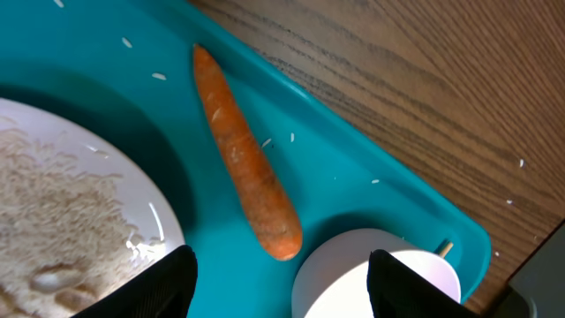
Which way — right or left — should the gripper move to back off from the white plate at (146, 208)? right
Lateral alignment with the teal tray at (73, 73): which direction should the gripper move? left
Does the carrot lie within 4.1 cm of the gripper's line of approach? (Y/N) Y
